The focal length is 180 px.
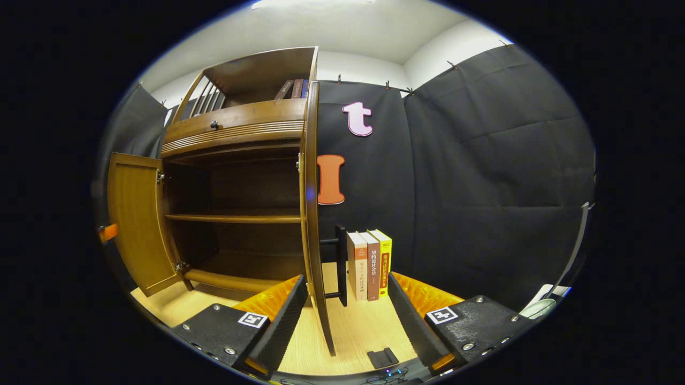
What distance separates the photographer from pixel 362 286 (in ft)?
1.775

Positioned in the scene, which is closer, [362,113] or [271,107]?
[271,107]

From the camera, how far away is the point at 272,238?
0.816m

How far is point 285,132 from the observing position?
40.9cm

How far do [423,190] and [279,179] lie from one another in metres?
0.865

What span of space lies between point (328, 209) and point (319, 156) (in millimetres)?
363

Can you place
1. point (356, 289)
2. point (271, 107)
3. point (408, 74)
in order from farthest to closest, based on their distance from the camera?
point (408, 74), point (356, 289), point (271, 107)

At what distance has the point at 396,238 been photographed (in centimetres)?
106.0

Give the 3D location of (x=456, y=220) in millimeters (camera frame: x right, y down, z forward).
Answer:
(609, 147, 766)

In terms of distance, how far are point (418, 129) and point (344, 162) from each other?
23.41 inches

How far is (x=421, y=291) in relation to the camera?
3.88 inches

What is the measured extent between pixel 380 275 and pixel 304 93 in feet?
2.962

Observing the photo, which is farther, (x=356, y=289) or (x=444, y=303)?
(x=356, y=289)

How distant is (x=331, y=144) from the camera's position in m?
1.003

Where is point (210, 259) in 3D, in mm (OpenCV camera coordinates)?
(-735, 394, 664)

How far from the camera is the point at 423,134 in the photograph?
3.233 feet

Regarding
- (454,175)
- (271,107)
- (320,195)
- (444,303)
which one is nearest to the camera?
(444,303)

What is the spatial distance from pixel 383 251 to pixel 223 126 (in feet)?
2.246

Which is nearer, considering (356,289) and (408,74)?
(356,289)

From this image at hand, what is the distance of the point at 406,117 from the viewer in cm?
106.2

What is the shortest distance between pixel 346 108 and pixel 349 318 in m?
1.274

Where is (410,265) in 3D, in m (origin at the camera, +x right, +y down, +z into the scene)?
(0.486, 0.566, 1.075)

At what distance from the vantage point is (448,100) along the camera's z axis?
2.365 feet
